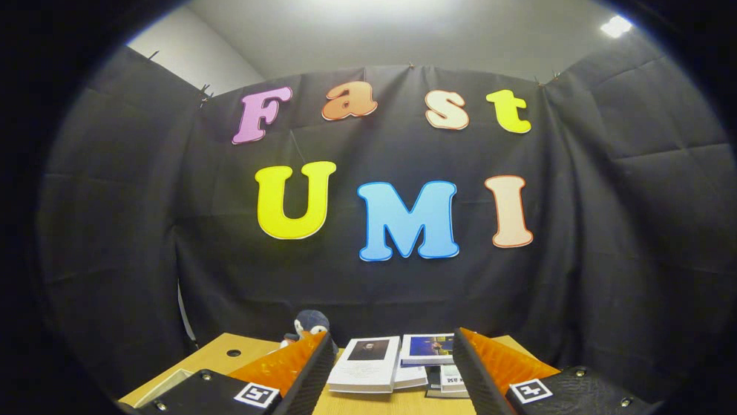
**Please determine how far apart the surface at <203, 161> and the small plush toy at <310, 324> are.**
95.8 cm.

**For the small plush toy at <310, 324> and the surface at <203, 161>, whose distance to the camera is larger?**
The surface at <203, 161>.

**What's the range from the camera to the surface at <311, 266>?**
84.3 cm.

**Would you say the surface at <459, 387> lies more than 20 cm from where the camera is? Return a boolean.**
True

